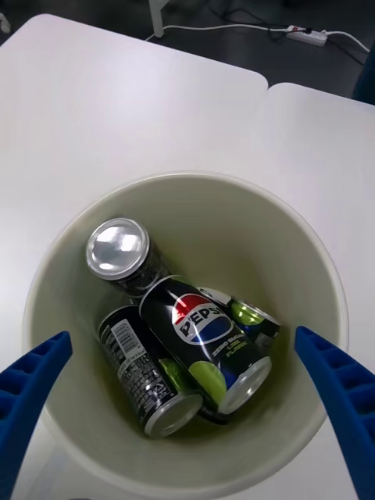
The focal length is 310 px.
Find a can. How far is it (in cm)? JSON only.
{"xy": [226, 367], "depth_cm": 20.6}
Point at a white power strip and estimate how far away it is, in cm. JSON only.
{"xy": [319, 39], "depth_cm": 189.3}
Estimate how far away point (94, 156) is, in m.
0.548
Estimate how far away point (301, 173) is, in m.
0.494
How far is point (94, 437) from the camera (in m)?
0.193
